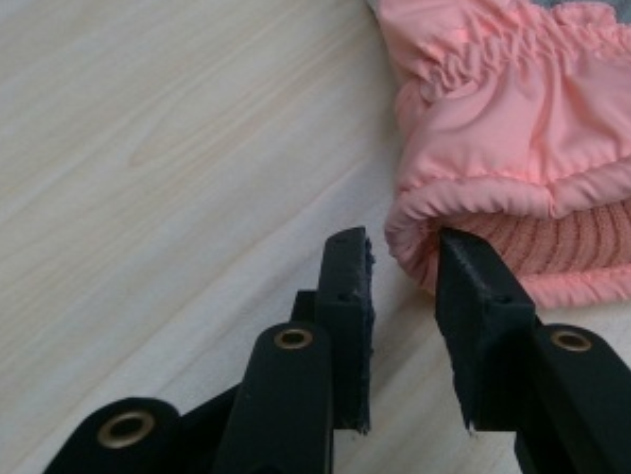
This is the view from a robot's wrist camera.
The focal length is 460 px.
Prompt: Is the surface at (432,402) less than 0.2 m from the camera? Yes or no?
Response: yes

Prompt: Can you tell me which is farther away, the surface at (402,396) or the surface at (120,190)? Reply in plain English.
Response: Looks like the surface at (120,190).

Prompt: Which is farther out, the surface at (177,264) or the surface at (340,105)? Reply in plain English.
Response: the surface at (340,105)

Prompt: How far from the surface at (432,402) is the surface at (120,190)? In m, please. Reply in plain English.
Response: Roughly 0.112 m.

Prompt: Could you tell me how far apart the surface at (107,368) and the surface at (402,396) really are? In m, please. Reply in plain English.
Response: About 0.077 m, straight-line.

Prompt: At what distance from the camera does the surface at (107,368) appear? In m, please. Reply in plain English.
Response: I'd say 0.125 m.

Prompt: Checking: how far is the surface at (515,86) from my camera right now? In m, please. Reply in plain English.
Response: I'd say 0.100 m.

